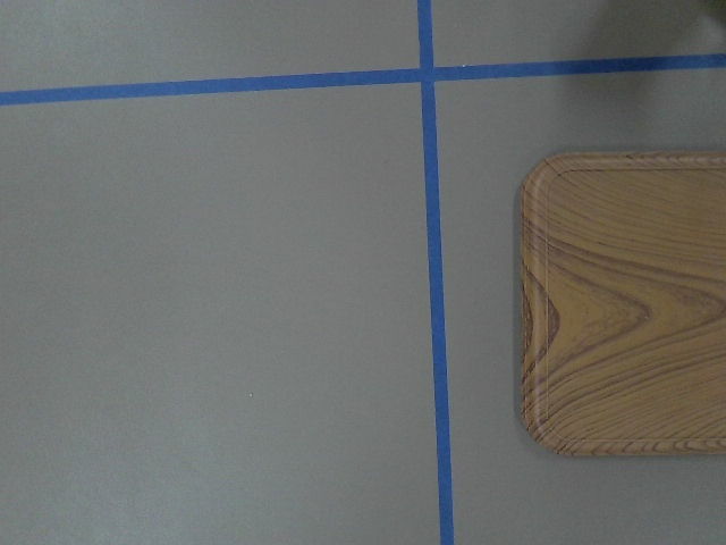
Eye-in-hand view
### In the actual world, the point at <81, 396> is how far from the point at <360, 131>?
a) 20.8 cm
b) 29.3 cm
b

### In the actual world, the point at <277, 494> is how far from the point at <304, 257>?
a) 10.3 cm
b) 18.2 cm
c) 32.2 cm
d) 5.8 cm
b

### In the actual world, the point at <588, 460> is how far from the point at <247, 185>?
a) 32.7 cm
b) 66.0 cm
a

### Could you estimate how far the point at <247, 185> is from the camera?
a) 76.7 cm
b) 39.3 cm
b

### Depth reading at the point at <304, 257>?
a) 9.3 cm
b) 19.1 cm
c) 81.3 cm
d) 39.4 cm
d

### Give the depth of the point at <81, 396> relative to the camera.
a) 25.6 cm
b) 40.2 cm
b

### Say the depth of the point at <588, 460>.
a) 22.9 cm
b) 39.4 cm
b

